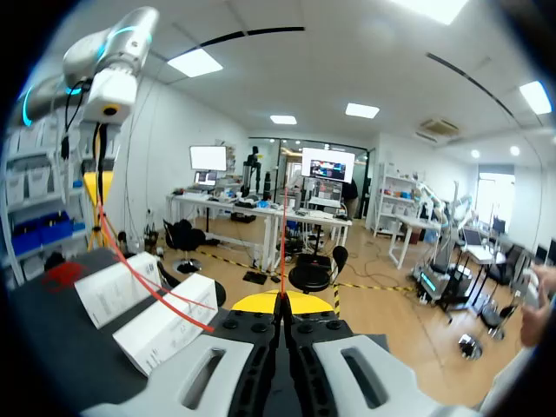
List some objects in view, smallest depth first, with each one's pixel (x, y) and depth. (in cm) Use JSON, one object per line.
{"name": "black office chair", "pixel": [306, 277], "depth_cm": 132.4}
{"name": "black office chair", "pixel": [180, 235], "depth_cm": 167.8}
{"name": "white desk", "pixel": [295, 217], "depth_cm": 179.6}
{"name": "white computer monitor", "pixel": [331, 165], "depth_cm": 203.9}
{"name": "white desk", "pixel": [412, 222], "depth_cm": 219.9}
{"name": "white computer monitor", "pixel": [206, 158], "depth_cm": 236.6}
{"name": "white computer monitor", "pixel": [206, 178], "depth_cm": 248.0}
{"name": "white plastic bin", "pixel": [387, 208], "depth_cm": 394.0}

